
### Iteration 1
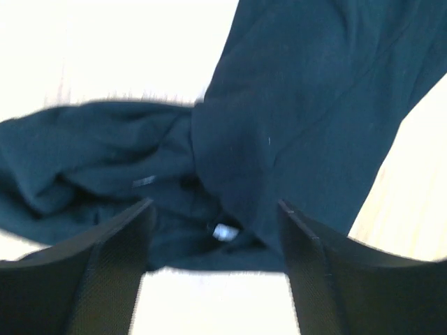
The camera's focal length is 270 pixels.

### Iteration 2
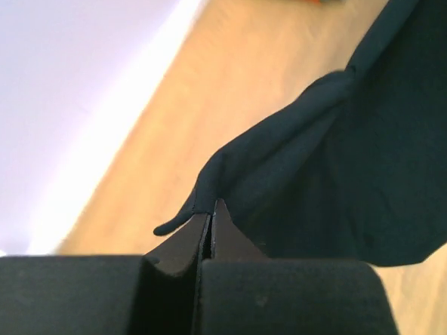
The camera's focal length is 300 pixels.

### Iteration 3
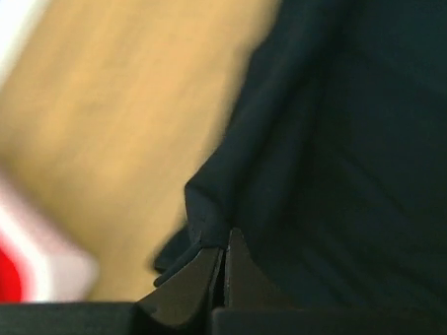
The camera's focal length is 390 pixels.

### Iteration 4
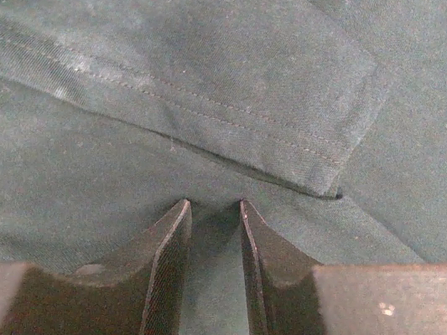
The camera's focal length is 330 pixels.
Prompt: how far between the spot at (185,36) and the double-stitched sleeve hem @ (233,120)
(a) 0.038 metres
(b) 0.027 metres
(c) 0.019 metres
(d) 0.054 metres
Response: (a)

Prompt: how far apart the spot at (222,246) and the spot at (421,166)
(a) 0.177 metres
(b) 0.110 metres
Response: (b)

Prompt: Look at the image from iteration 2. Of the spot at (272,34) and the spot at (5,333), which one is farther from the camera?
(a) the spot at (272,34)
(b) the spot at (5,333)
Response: (a)

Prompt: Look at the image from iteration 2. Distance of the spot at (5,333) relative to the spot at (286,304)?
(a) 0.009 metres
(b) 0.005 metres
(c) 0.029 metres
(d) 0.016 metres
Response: (c)

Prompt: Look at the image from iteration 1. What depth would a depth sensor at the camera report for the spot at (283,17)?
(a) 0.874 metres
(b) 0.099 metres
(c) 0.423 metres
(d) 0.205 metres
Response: (d)

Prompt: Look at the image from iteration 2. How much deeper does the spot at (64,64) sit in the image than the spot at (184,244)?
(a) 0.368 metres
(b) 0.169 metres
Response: (a)

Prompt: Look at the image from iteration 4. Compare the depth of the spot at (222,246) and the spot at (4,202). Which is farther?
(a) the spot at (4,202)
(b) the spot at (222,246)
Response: (b)

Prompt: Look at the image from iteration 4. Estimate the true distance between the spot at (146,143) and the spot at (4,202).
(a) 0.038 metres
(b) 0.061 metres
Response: (b)

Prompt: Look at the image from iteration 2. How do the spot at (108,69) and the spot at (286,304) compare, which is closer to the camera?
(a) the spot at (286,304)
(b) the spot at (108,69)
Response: (a)

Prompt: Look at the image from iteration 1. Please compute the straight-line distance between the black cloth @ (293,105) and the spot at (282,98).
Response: 0.011 metres

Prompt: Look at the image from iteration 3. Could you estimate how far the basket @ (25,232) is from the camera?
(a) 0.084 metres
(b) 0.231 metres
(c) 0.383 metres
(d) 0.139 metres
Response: (c)

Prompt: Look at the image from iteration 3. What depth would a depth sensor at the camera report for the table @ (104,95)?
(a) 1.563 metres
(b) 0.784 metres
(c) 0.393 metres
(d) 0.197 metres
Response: (c)

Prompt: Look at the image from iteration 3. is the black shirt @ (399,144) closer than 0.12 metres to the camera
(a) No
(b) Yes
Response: (a)

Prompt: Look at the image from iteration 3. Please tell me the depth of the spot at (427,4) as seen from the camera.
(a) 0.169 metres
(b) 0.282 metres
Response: (b)

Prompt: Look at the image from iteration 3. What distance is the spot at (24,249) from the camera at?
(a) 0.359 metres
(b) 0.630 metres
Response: (a)

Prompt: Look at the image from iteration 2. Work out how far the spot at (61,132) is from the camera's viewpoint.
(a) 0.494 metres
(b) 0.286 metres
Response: (a)

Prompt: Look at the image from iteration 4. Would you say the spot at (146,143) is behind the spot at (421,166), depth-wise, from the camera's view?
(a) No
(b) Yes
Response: (a)

